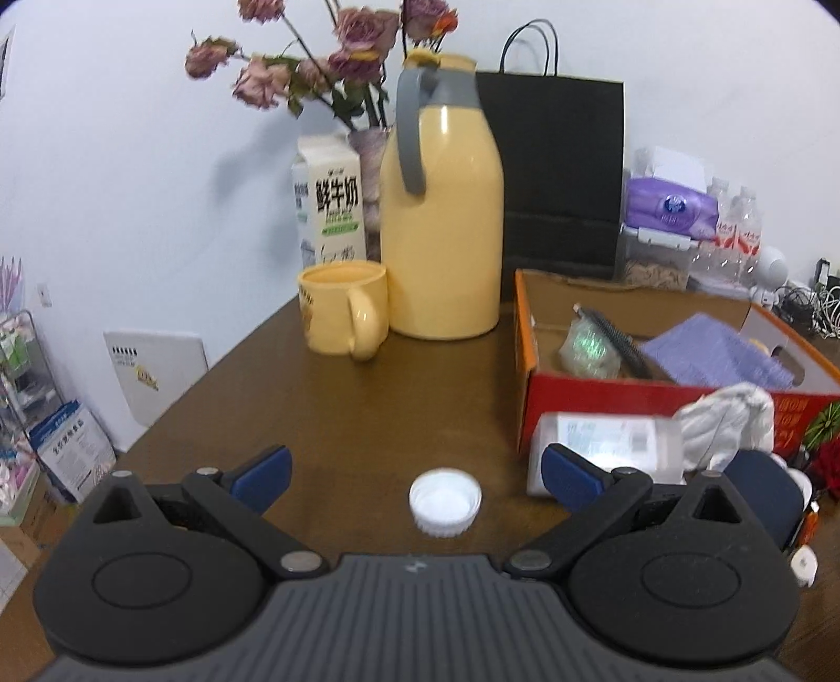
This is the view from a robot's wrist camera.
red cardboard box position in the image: (604, 389)
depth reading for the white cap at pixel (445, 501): 207 millimetres.
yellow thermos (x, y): (441, 236)
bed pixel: Bed not visible.
